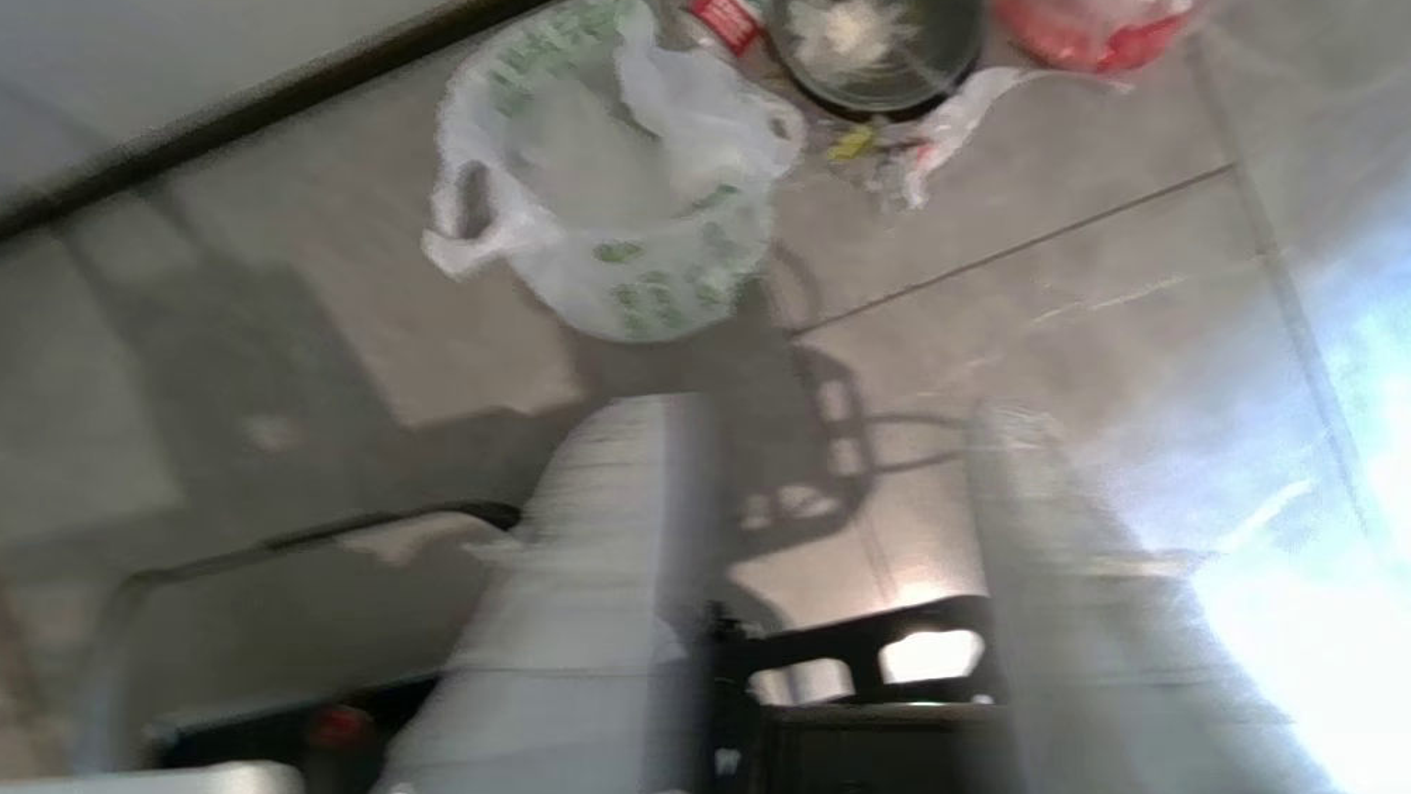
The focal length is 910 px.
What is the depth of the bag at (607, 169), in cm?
66.1
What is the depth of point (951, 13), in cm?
71.2
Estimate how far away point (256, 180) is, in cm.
84.5
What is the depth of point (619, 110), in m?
0.76
